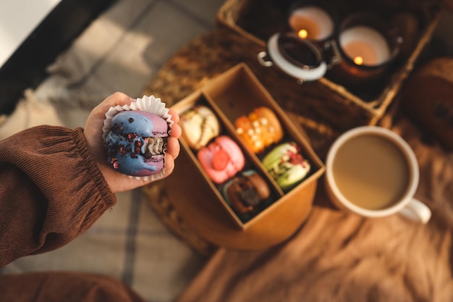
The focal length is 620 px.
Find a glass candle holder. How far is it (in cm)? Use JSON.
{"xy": [365, 48], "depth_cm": 67.6}
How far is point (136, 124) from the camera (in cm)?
49.5
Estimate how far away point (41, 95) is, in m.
0.75
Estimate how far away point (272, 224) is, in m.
0.63
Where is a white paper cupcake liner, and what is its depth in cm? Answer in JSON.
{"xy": [141, 106], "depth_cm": 51.8}
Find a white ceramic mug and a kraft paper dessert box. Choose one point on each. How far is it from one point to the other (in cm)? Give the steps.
White ceramic mug: at (374, 174), depth ≈ 64.0 cm
Kraft paper dessert box: at (227, 109), depth ≈ 66.8 cm
Offset across the image ≈ 16.6 cm
Depth offset = 66.8 - 64.0 = 2.8 cm
Distance = √(offset across the image² + depth offset²) = √(16.6² + 2.8²) = 16.8 cm
